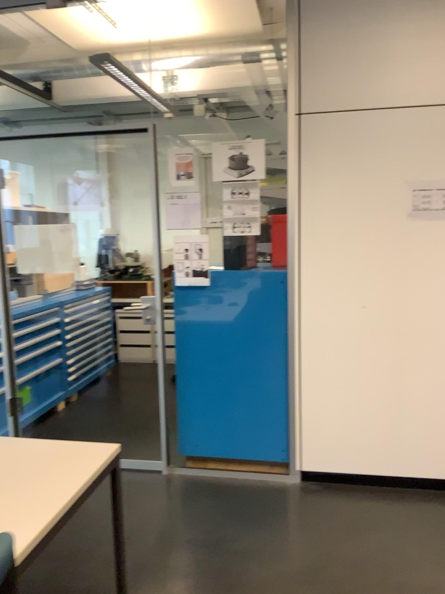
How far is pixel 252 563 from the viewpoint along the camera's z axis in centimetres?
220

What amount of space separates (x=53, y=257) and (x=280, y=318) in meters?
1.45

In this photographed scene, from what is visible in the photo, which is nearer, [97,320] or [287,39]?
[287,39]

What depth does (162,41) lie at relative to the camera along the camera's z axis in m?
4.43

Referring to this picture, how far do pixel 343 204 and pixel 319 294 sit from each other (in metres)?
0.51

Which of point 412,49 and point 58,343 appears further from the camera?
point 58,343

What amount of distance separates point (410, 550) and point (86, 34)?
14.5 feet

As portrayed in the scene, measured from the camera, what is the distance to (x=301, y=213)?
2.75 m

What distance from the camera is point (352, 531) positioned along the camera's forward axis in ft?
7.95

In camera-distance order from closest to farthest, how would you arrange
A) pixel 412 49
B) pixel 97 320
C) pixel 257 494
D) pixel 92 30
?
pixel 412 49
pixel 257 494
pixel 92 30
pixel 97 320

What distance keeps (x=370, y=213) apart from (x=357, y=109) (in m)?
0.55

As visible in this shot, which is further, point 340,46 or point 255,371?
point 255,371

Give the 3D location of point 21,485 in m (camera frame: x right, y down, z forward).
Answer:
(-0.61, 0.57, 1.49)

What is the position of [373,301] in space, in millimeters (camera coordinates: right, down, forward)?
(827, 35, 2734)

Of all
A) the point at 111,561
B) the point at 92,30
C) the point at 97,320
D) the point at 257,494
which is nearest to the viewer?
the point at 111,561

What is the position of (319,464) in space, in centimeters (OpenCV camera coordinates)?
(57, 99, 292)

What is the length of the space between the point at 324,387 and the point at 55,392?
241 cm

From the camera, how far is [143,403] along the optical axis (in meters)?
4.13

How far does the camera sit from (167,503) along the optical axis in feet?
8.85

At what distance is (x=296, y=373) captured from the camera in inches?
113

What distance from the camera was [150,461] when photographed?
3.17 m

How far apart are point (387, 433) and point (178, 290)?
1458 mm

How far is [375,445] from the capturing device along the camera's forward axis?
284cm
